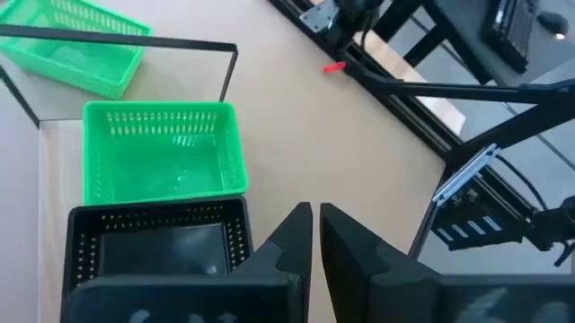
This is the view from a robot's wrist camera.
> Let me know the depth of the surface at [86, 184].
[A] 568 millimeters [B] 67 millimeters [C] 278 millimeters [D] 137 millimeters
C
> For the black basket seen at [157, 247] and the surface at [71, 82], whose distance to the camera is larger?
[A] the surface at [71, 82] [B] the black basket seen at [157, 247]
A
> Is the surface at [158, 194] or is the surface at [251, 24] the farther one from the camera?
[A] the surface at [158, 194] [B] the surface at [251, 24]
B
